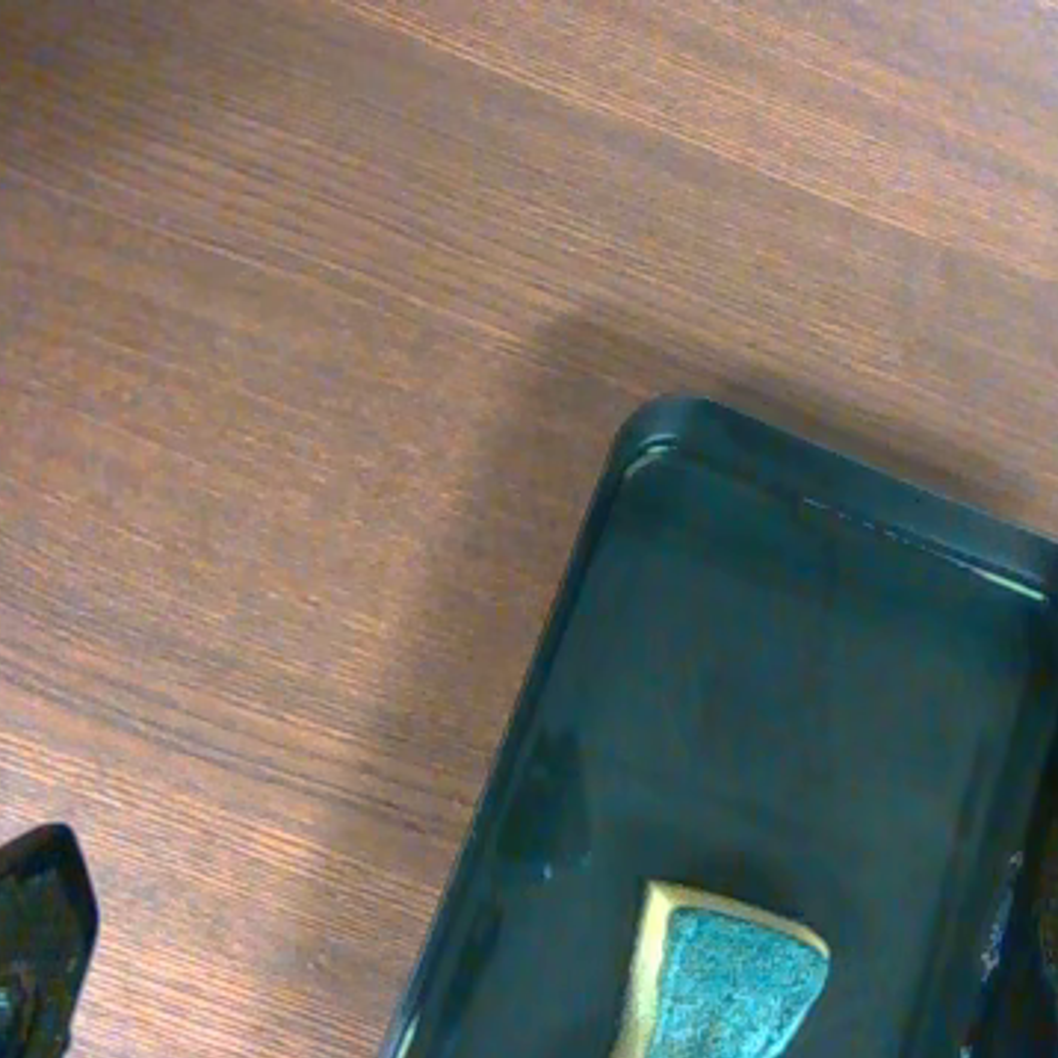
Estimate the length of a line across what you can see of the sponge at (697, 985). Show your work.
Physical span ~ 5.3 cm
Edges: (632, 971), (808, 1009)
Span in pixels = sqrt((808 - 632)**2 + (1009 - 971)**2) = 180 px
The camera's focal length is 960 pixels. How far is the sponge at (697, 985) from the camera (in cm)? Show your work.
Depth = focal length * physical span / span in pixels = 960 * 5.3 / 180 = 28.3 cm
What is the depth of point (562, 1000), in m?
0.303
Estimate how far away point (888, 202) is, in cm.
37.1
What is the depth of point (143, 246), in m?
0.337
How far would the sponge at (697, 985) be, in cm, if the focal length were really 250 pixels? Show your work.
Depth = focal length * physical span / span in pixels = 250 * 5.3 / 180 = 7.4 cm
